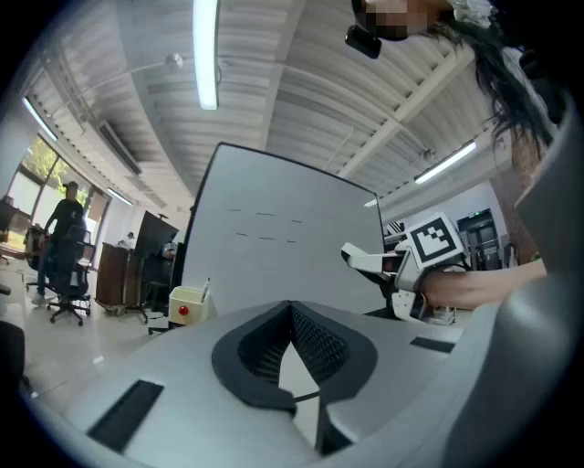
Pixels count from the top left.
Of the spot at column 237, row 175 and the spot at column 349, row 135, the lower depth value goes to the spot at column 237, row 175.
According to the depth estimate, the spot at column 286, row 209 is 2.2ft from the camera.
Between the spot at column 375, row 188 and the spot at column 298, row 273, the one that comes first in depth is the spot at column 298, row 273.
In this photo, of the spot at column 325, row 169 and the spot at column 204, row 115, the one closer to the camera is the spot at column 204, row 115.
